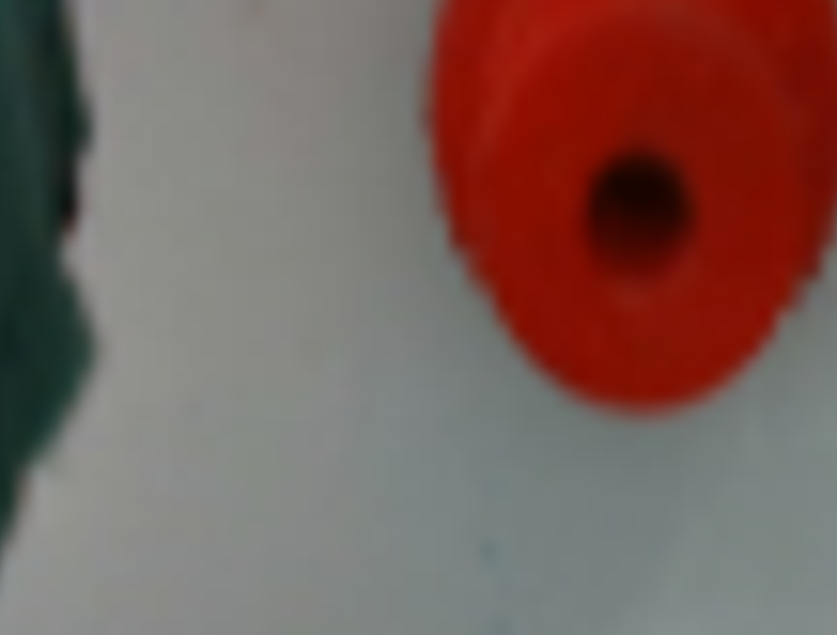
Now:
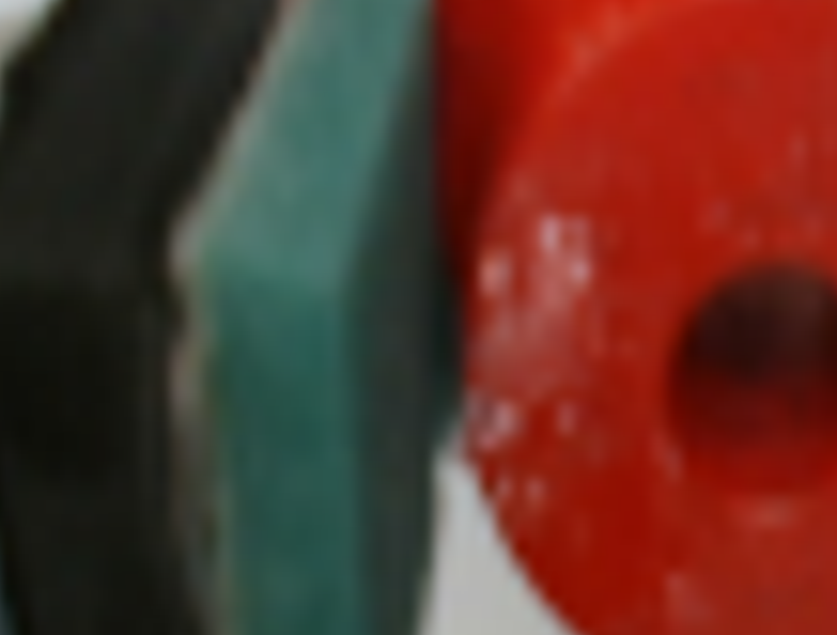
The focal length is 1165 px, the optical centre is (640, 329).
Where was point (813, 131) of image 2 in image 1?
moved
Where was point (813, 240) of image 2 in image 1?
moved
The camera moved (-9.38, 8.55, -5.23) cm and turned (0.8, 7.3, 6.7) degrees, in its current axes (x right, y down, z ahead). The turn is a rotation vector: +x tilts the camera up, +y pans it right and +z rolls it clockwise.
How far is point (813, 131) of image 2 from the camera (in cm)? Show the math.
In image 1: it moved, so can't triangulate
Depth: about 9.0 cm
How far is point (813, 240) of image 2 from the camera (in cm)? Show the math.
In image 1: it moved, so can't triangulate
Depth: about 9.2 cm
